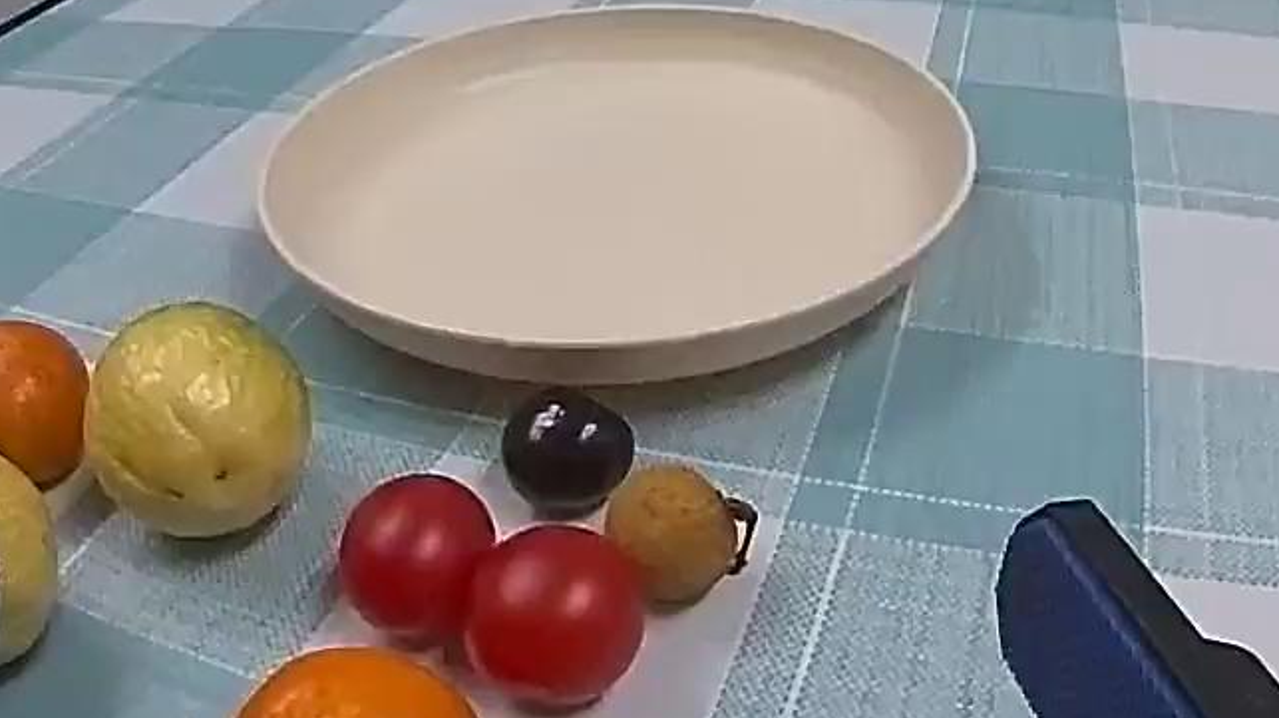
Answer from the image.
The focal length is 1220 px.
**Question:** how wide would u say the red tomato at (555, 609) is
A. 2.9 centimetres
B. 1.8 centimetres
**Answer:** A

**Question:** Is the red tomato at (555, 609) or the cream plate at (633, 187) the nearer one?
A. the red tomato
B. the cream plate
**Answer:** A

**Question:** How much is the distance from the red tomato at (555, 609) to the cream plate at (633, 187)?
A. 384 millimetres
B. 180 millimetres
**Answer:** B

